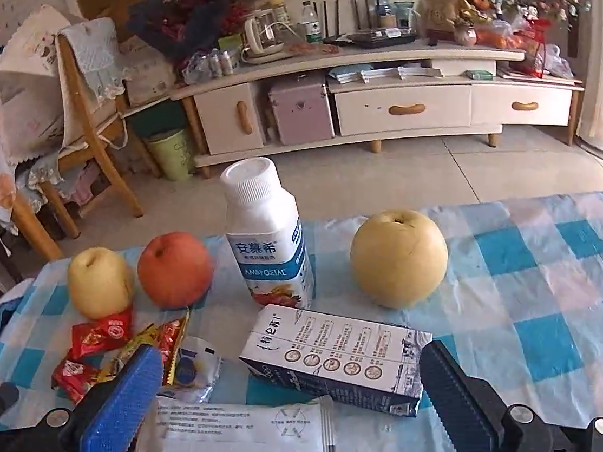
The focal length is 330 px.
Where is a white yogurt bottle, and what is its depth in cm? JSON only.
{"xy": [268, 233], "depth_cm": 22.5}
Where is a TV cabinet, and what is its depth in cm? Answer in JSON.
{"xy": [400, 108], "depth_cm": 114.2}
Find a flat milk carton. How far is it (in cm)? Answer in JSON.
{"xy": [335, 362], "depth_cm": 21.3}
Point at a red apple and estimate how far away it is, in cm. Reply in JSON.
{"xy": [176, 269], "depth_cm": 29.1}
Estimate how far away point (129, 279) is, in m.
0.33
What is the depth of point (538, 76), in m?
0.94
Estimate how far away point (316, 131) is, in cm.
123.0
